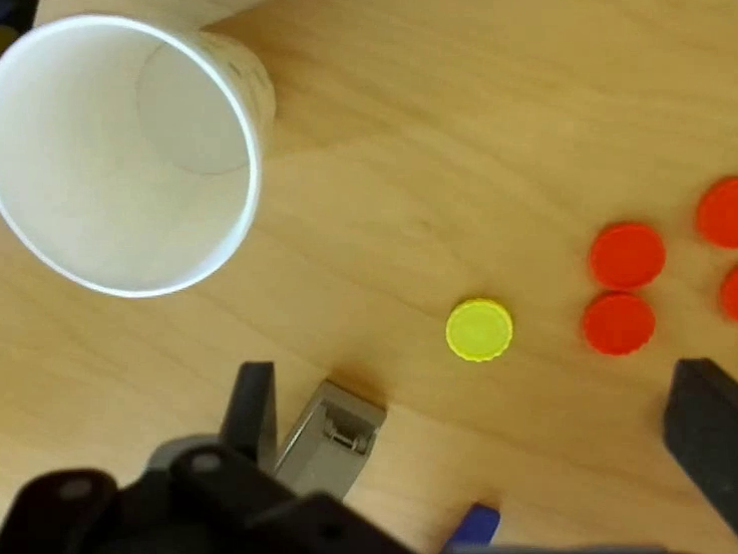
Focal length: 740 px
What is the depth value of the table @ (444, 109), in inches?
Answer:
13 inches
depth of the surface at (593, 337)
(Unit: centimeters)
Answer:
36 centimeters
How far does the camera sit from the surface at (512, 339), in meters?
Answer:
0.36 meters
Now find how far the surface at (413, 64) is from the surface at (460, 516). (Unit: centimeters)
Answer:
24 centimeters
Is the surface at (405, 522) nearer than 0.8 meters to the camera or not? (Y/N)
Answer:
Y
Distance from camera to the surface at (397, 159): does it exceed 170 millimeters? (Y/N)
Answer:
Y
